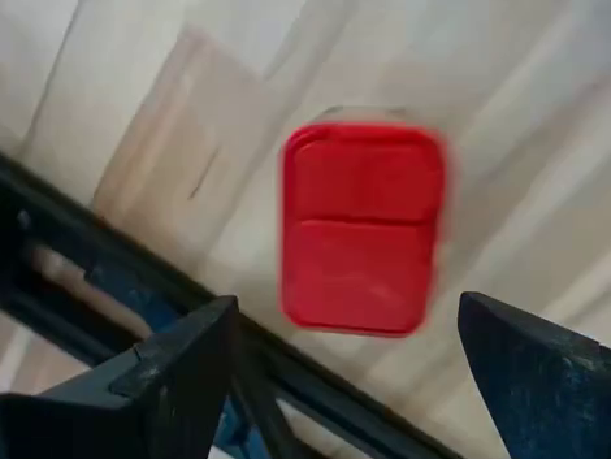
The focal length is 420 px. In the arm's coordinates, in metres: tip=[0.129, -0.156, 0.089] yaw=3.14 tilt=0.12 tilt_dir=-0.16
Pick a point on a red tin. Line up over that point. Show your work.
Red tin: pixel (360, 228)
Spot straight below the gripper: (346, 269)
Error right in the image ≈ 0.004 m
Error up in the image ≈ 0.014 m
Image right, in the arm's axes = (cos(yaw), sin(yaw)) = (cos(3.14), sin(3.14)) = (-1.000, 0.002)
Image up, in the arm's axes = (-sin(yaw), cos(yaw)) = (-0.002, -1.000)
Move = error right × image right + error up × image up = 0.004 × (-1.000, 0.002) + 0.014 × (-0.002, -1.000) = (-0.004, -0.014) m
New position = tip + move = (0.129, -0.156) + (-0.004, -0.014) = (0.125, -0.170) m
Distance to move = √((-0.004)² + (-0.014)²) = 0.015 m
Lined up already (within 0.02 m)? 0.015 < 0.02, so yes
